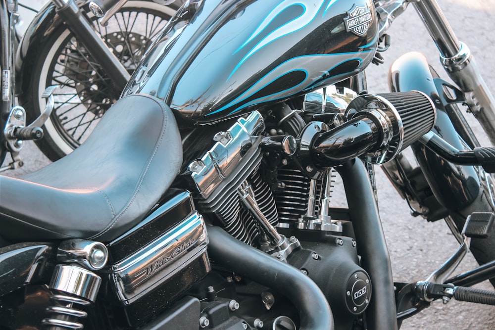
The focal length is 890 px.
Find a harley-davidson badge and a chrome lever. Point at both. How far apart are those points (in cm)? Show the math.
Harley-davidson badge: pixel (358, 20), depth ≈ 200.7 cm
Chrome lever: pixel (445, 266), depth ≈ 216.7 cm
Difference across the image ≈ 62.2 cm
Depth difference = 216.7 - 200.7 = 16.0 cm
Total distance = sqrt(difference across the image^2 + depth difference^2) = sqrt(62.2^2 + 16.0^2) = 64.2 cm
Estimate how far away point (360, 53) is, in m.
2.04
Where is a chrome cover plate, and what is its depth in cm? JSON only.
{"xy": [159, 259], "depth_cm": 171.6}
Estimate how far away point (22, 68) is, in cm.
300.1
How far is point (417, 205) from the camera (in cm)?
246.7
